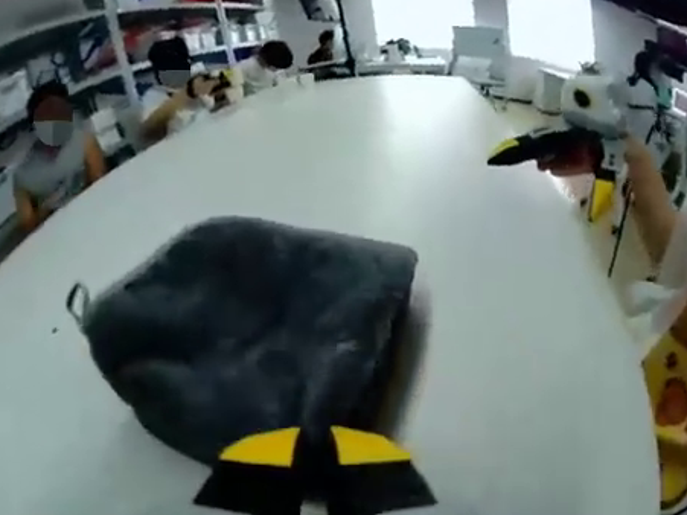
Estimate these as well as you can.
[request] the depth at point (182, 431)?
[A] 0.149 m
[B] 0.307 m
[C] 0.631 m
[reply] A
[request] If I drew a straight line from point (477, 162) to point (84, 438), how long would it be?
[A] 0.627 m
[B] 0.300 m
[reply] A
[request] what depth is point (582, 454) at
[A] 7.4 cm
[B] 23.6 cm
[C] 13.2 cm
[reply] C
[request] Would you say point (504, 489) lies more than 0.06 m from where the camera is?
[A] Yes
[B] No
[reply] A
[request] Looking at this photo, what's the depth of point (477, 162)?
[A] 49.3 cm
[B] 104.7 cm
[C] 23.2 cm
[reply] A
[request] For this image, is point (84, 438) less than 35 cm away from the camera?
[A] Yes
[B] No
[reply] A
